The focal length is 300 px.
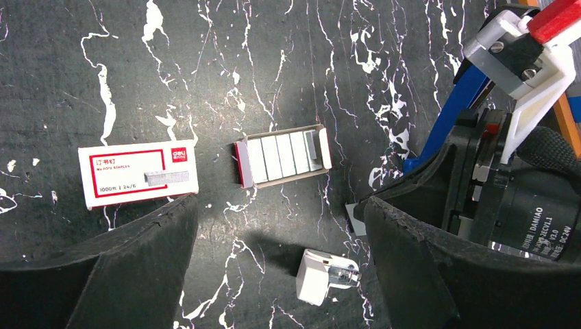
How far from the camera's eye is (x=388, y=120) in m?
0.299

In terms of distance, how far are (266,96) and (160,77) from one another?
8.1 cm

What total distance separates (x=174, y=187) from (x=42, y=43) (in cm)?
11.9

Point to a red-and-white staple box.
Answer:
(137, 174)

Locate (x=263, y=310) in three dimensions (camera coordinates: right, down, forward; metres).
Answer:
(-0.018, 0.121, 0.250)

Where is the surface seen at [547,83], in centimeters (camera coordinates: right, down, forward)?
(12.8, -4.1, 14.3)

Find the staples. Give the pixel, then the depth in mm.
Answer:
[284, 156], 245 mm

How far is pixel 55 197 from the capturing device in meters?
0.186

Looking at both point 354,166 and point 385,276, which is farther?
point 354,166

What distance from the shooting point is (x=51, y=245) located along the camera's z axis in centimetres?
18.6

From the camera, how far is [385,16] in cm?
29.2

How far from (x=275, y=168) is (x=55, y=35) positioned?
170 mm

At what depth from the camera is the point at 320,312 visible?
274 millimetres

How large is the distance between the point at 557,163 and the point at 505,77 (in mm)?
63

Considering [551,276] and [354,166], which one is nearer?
[551,276]

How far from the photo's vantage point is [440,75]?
1.075 feet

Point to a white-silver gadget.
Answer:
(326, 276)

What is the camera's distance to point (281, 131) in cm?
24.7

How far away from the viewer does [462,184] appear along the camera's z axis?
6.77 inches

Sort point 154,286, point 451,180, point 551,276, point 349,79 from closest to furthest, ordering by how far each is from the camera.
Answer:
point 551,276
point 154,286
point 451,180
point 349,79
